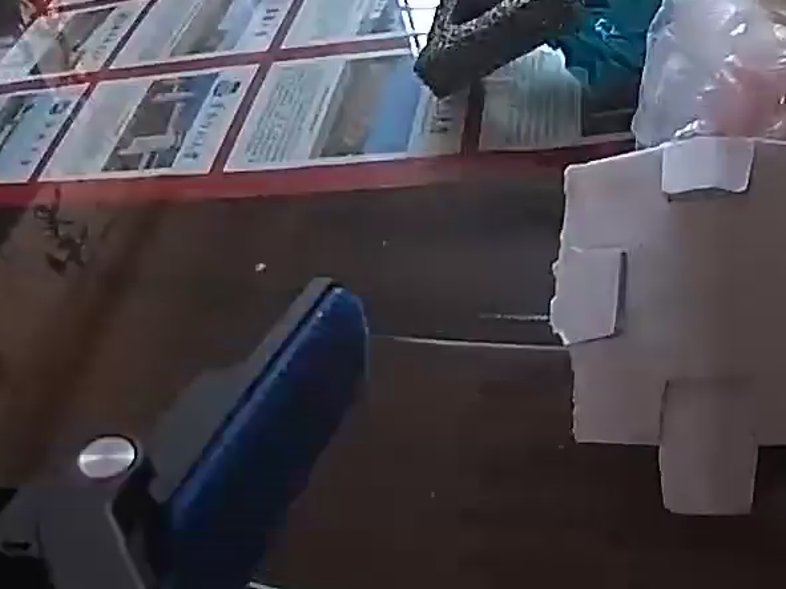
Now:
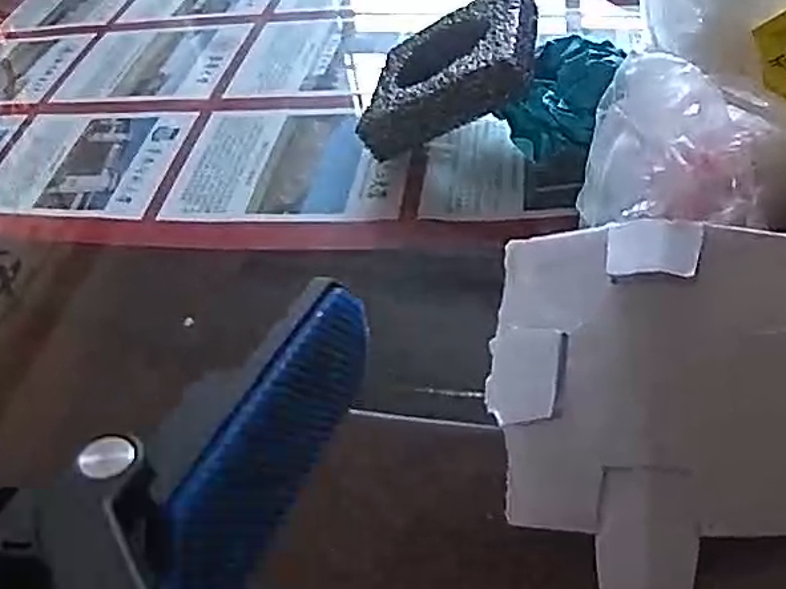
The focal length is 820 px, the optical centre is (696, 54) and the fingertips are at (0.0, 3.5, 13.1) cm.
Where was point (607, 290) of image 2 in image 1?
[663, 209]
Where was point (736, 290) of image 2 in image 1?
out of view
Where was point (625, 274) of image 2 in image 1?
[680, 192]
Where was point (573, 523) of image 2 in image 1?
[638, 436]
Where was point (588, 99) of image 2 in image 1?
[639, 24]
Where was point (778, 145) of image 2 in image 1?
out of view
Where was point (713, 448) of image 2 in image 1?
[770, 359]
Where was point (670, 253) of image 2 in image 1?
[723, 169]
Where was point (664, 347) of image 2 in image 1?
[720, 262]
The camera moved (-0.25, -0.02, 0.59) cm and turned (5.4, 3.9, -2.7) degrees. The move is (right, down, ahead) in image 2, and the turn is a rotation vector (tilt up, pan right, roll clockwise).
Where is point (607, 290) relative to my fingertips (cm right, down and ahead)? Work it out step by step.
In image 1: (663, 209)
Lens distortion: too large to triangulate
Depth ≈ 18.3 cm
Right of the camera ≈ -2.1 cm
Down from the camera ≈ 5.4 cm
Offset = (right, down, depth) − fingertips = (-2.1, 5.4, 18.3) − (0.0, 3.5, 13.1) = (-2.1, 1.9, 5.2) cm
Between the fingers? no
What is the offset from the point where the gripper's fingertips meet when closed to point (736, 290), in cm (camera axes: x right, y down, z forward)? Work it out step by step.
In image 1: out of view, so can't triangulate
Depth ≈ 18.3 cm
Right of the camera = (x − centre x) × depth / focal length = (736 − 696) × 18.3 / 820 = 0.9 cm
Down from the camera = (y − centre y) × depth / focal length = (290 − 54) × 18.3 / 820 = 5.3 cm
Offset = (right, down, depth) − fingertips = (0.9, 5.3, 18.3) − (0.0, 3.5, 13.1) = (0.9, 1.8, 5.2) cm
Between the fingers? no
